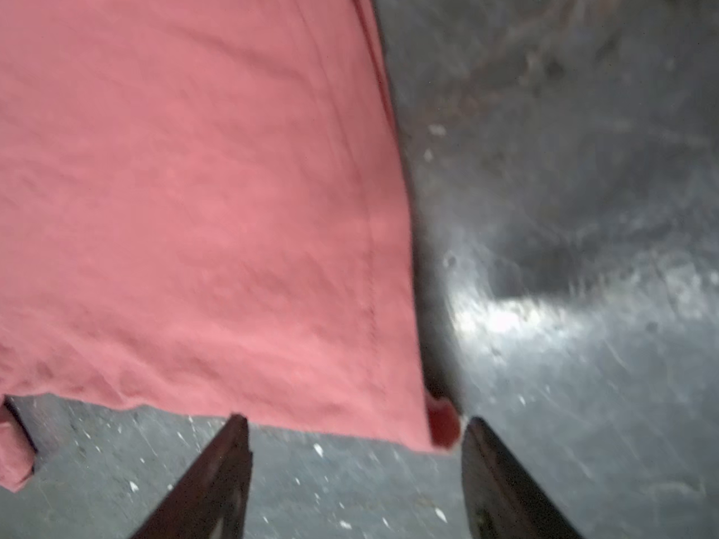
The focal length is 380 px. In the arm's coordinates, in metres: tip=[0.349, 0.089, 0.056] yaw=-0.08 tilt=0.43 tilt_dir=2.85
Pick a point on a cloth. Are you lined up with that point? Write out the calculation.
Cloth: pixel (129, 229)
Spot straight below the gripper: (402, 332)
Offset right in the image ≈ -0.128 m
Offset up in the image ≈ 0.016 m
Image right, in the arm's axes = (cos(yaw), sin(yaw)) = (cos(-0.08), sin(-0.08)) = (0.997, -0.080)
Image up, in the arm's axes = (-sin(yaw), cos(yaw)) = (0.080, 0.997)
Move = offset right × image right + offset up × image up = -0.128 × (0.997, -0.080) + 0.016 × (0.080, 0.997) = (-0.126, 0.026) m
Goal = tip + move = (0.349, 0.089) + (-0.126, 0.026) = (0.223, 0.115) m
Distance to move = √((-0.126)² + 0.026²) = 0.129 m
Lined up (within 0.02 m)? 0.129 ≥ 0.02, so no
